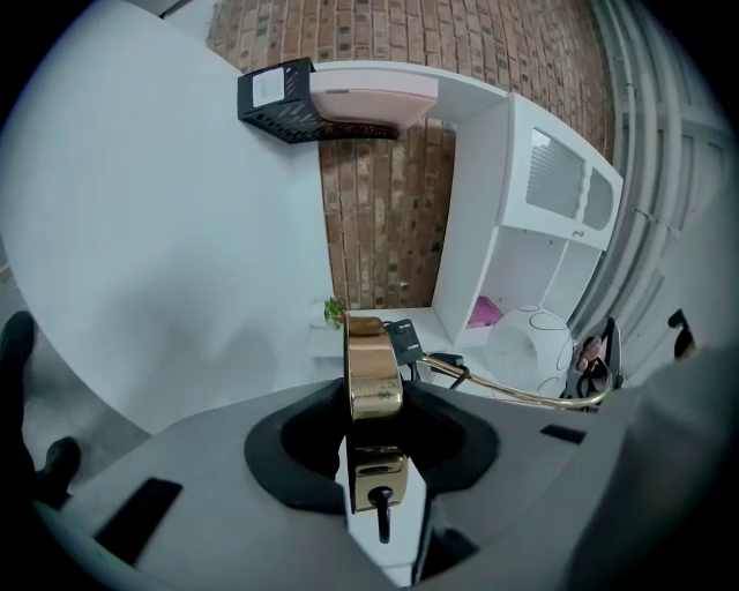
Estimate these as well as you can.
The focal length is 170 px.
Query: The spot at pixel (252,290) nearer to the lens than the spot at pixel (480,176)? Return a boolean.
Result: True
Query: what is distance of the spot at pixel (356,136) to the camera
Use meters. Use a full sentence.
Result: The depth at the spot at pixel (356,136) is 0.379 m.
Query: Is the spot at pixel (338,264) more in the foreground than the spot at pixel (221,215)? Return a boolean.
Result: False
